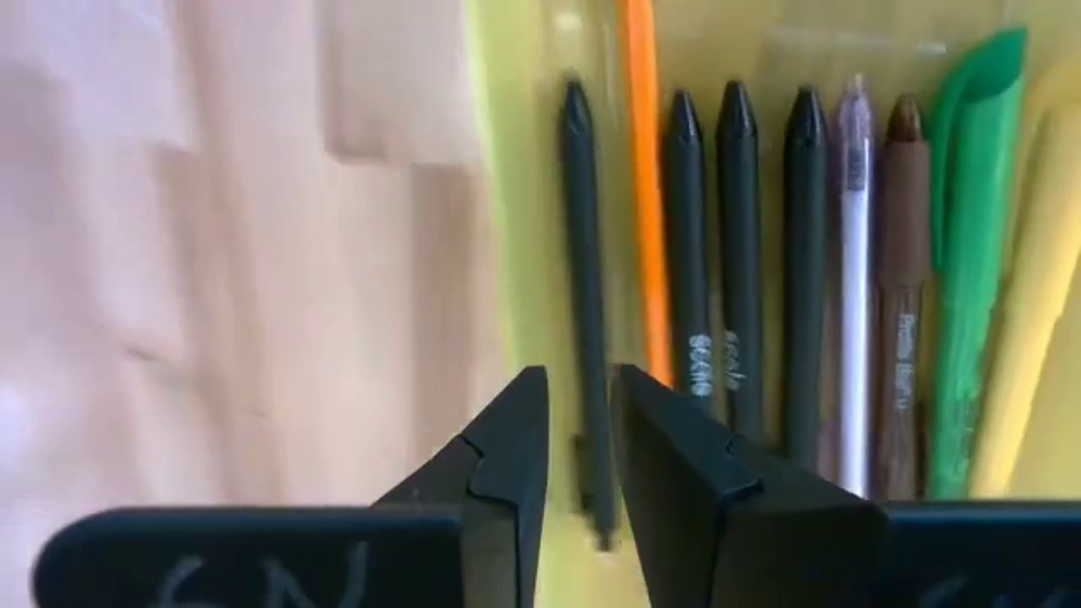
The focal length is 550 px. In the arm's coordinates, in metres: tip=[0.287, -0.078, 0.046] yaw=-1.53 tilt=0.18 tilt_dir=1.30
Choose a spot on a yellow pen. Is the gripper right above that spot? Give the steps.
Yellow pen: at (1049, 237)
Spot straight below the gripper: (605, 312)
Error right in the image ≈ 0.104 m
Error up in the image ≈ 0.027 m
Image right, in the arm's axes = (cos(yaw), sin(yaw)) = (cos(-1.53), sin(-1.53)) = (0.041, -0.999)
Image up, in the arm's axes = (-sin(yaw), cos(yaw)) = (0.999, 0.041)
Move = error right × image right + error up × image up = 0.104 × (0.041, -0.999) + 0.027 × (0.999, 0.041) = (0.031, -0.103) m
New position = tip + move = (0.287, -0.078) + (0.031, -0.103) = (0.318, -0.181) m
Length of the move = √(0.031² + (-0.103)²) = 0.108 m
Lined up (within 0.02 m)? 0.108 ≥ 0.02, so no
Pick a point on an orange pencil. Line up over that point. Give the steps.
Orange pencil: at (639, 48)
Spot straight below the gripper: (605, 312)
Error right in the image ≈ 0.006 m
Error up in the image ≈ 0.070 m
Image right, in the arm's axes = (cos(yaw), sin(yaw)) = (cos(-1.53), sin(-1.53)) = (0.041, -0.999)
Image up, in the arm's axes = (-sin(yaw), cos(yaw)) = (0.999, 0.041)
Move = error right × image right + error up × image up = 0.006 × (0.041, -0.999) + 0.070 × (0.999, 0.041) = (0.070, -0.003) m
New position = tip + move = (0.287, -0.078) + (0.070, -0.003) = (0.357, -0.081) m
Length of the move = √(0.070² + (-0.003)²) = 0.070 m
Lined up before the move (within 0.02 m)? 0.070 ≥ 0.02, so no
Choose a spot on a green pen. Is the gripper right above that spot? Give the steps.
Green pen: at (977, 103)
Spot straight below the gripper: (605, 312)
Error right in the image ≈ 0.081 m
Error up in the image ≈ 0.057 m
Image right, in the arm's axes = (cos(yaw), sin(yaw)) = (cos(-1.53), sin(-1.53)) = (0.041, -0.999)
Image up, in the arm's axes = (-sin(yaw), cos(yaw)) = (0.999, 0.041)
Move = error right × image right + error up × image up = 0.081 × (0.041, -0.999) + 0.057 × (0.999, 0.041) = (0.060, -0.079) m
New position = tip + move = (0.287, -0.078) + (0.060, -0.079) = (0.347, -0.157) m
Length of the move = √(0.060² + (-0.079)²) = 0.099 m
Lined up (within 0.02 m)? 0.099 ≥ 0.02, so no
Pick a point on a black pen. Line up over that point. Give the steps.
Black pen: at (737, 129)
Spot straight below the gripper: (605, 312)
Error right in the image ≈ 0.031 m
Error up in the image ≈ 0.051 m
Image right, in the arm's axes = (cos(yaw), sin(yaw)) = (cos(-1.53), sin(-1.53)) = (0.041, -0.999)
Image up, in the arm's axes = (-sin(yaw), cos(yaw)) = (0.999, 0.041)
Move = error right × image right + error up × image up = 0.031 × (0.041, -0.999) + 0.051 × (0.999, 0.041) = (0.052, -0.029) m
New position = tip + move = (0.287, -0.078) + (0.052, -0.029) = (0.339, -0.107) m
Length of the move = √(0.052² + (-0.029)²) = 0.060 m
Lined up before the move (within 0.02 m)? 0.060 ≥ 0.02, so no
